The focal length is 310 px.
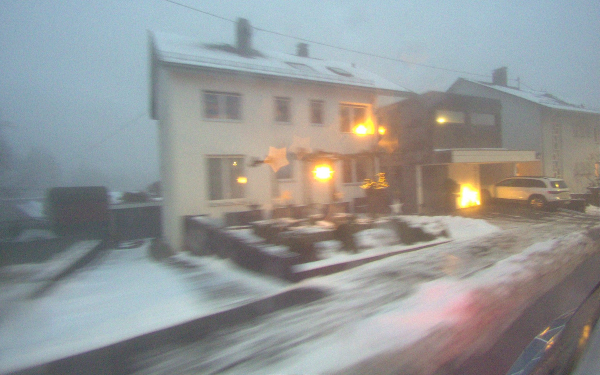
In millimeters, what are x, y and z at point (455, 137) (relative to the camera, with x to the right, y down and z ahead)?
(7726, -2181, 14992)

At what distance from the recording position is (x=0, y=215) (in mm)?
4896

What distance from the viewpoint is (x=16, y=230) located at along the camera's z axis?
25101 mm

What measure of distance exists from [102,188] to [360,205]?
17455 millimetres

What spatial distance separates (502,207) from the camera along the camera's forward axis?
16.0m

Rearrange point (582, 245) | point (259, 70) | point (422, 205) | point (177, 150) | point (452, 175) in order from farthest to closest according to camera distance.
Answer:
point (452, 175) > point (422, 205) > point (177, 150) > point (582, 245) > point (259, 70)

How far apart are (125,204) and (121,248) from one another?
492cm

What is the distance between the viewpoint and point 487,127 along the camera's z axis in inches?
634

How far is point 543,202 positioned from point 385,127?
8841 mm

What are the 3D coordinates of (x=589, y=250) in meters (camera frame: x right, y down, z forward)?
(6.42, 1.39, 6.79)

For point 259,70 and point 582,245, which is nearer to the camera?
point 259,70

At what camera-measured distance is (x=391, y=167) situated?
1697cm

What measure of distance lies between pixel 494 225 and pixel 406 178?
17.6 ft

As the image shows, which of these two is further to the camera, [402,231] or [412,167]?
[412,167]

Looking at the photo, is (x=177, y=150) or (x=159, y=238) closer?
(x=177, y=150)

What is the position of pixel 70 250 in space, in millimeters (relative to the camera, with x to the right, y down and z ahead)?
(-7007, 1980, 9647)

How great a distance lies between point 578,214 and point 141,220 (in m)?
26.9

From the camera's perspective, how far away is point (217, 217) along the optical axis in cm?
1392

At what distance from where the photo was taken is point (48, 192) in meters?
19.9

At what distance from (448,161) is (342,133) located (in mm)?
5584

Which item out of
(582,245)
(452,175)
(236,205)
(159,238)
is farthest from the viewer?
(159,238)

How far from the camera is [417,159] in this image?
15.3 meters

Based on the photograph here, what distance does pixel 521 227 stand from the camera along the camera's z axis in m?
10.3
